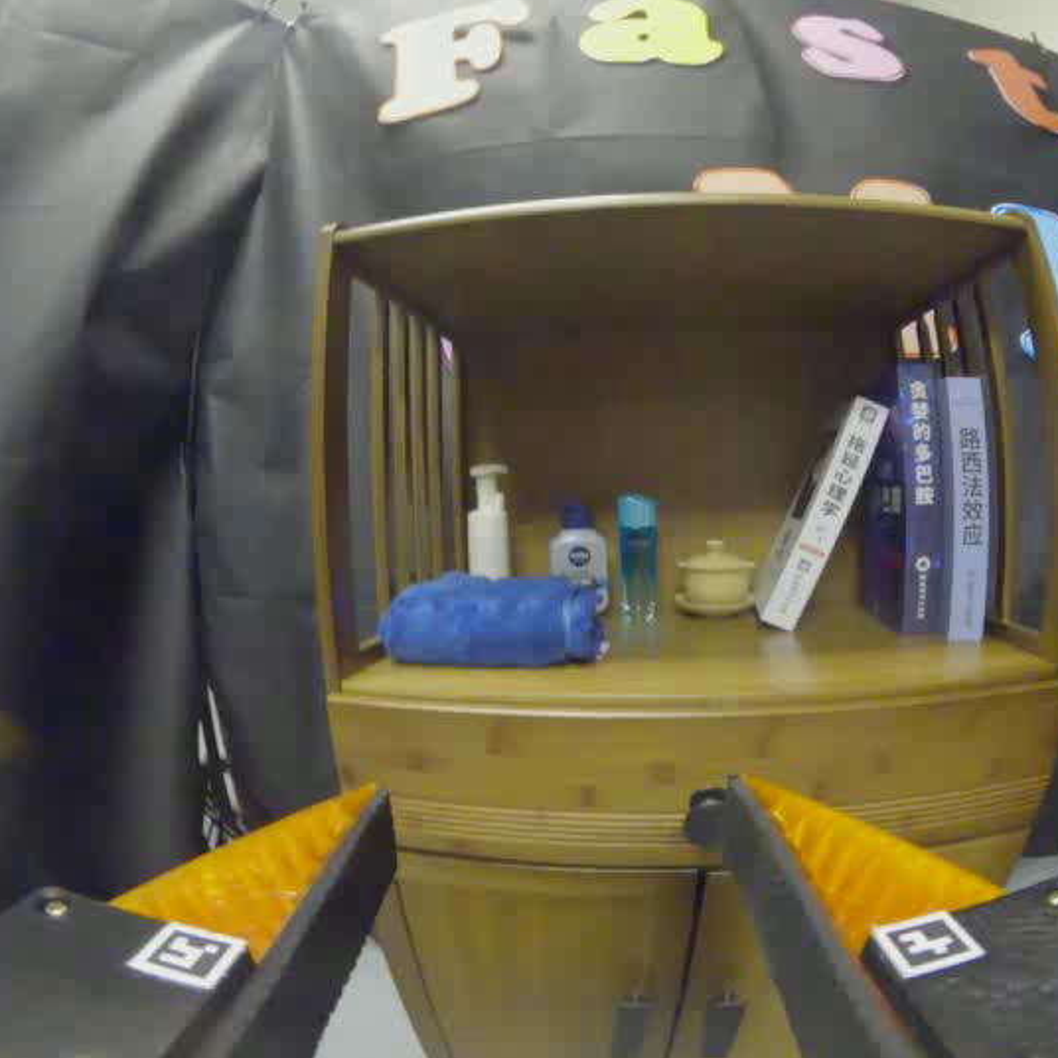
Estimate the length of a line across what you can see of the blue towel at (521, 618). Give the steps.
Physical size ≈ 16.9 cm
Edge pixels: (383, 618), (601, 618)
Size in pixels = 601 - 383 = 218 px
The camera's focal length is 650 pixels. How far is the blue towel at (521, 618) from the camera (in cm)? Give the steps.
Distance = focal length × physical size / size in pixels = 650 × 16.9 / 218 = 50.4 cm
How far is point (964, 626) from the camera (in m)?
0.48
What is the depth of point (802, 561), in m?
0.57
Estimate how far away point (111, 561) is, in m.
0.66
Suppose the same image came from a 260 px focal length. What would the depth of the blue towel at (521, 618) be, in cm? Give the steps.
Distance = focal length × physical size / size in pixels = 260 × 16.9 / 218 = 20.2 cm
